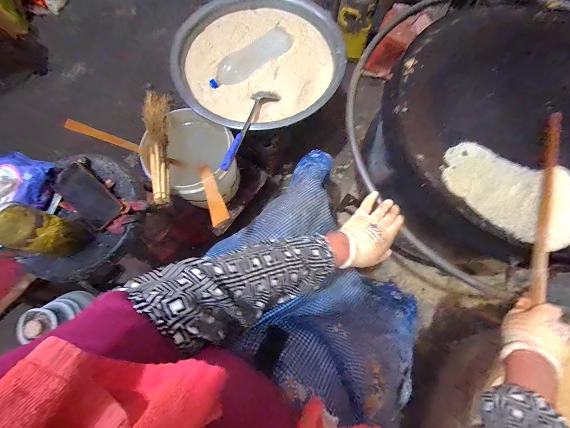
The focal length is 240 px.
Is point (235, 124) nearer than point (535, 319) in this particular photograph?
No

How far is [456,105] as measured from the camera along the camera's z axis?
539 millimetres

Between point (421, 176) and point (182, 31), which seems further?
point (182, 31)

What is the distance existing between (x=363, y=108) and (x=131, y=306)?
45.39 inches

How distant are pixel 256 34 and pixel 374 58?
1.816 ft

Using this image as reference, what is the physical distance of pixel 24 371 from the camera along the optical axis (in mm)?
130

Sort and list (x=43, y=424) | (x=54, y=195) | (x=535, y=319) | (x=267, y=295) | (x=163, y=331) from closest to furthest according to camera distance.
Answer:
(x=43, y=424)
(x=163, y=331)
(x=267, y=295)
(x=535, y=319)
(x=54, y=195)

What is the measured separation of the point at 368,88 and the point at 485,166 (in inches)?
28.38

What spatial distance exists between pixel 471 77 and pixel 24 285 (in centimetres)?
127.7

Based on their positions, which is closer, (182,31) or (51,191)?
(51,191)

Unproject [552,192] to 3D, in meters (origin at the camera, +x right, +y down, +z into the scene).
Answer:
(0.500, -0.040, 0.453)

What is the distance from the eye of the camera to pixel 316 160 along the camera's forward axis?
666mm

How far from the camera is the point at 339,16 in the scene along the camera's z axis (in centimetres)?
107.1

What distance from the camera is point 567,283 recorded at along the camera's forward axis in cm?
105.1

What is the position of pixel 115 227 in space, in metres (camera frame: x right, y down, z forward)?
(-0.382, 0.030, 0.547)

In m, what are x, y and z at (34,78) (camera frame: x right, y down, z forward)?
(-1.232, -0.669, 1.193)

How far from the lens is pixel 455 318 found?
3.034ft

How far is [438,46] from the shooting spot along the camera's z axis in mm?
569

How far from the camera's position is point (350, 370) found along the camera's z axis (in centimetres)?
39.6

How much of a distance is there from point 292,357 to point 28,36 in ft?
7.085

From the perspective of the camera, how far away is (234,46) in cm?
80.6

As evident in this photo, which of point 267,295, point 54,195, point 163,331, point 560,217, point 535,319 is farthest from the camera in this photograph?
point 54,195

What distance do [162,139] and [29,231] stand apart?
341 millimetres
